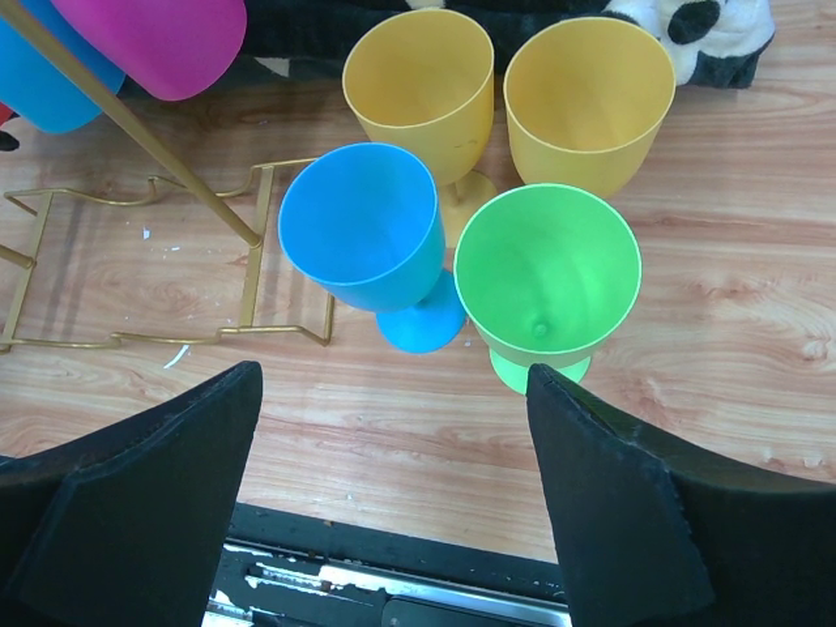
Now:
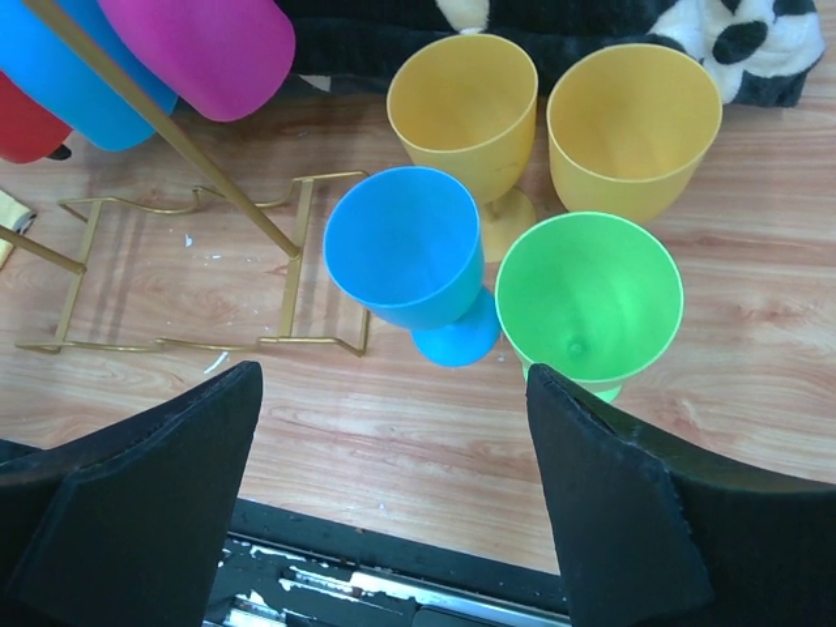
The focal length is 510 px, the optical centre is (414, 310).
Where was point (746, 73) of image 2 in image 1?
[701, 53]
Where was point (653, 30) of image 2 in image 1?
[609, 7]
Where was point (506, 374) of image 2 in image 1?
[473, 359]
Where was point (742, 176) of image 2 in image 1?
[700, 157]
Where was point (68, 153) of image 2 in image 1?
[16, 144]
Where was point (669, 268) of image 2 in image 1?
[629, 240]
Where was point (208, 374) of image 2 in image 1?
[168, 369]
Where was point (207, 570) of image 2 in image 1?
on the gripper
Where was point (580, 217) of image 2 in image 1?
[539, 189]
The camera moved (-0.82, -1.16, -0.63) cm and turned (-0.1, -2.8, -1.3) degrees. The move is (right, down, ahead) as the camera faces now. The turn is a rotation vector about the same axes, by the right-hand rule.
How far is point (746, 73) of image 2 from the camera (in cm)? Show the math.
Same point in image 1: (701, 53)
Lens distortion: small
With the camera's turn undone = (701, 53) rotated by (0.1, 2.8, 1.3) degrees = (741, 51)
Parallax in y = 51 - 73 = -22 px
Pixels from centre = 51 - 310 = -259 px
Depth = (focal length * move down - pixels from centre * move ahead) / parallax = (510 * (-1.16) - (-259) * (-0.63)) / (-22) = (-591.6 - 163.17) / (-22) = -754.77 / (-22) = 34.3 cm
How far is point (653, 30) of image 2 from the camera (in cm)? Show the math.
Same point in image 1: (609, 7)
Lens distortion: small
With the camera's turn undone = (609, 7) rotated by (0.1, 2.8, 1.3) degrees = (645, 4)
Parallax in y = 4 - 30 = -26 px
Pixels from centre = 4 - 310 = -306 px
Depth = (focal length * move down - pixels from centre * move ahead) / parallax = (510 * (-1.16) - (-306) * (-0.63)) / (-26) = (-591.6 - 192.78) / (-26) = -784.38 / (-26) = 30.2 cm
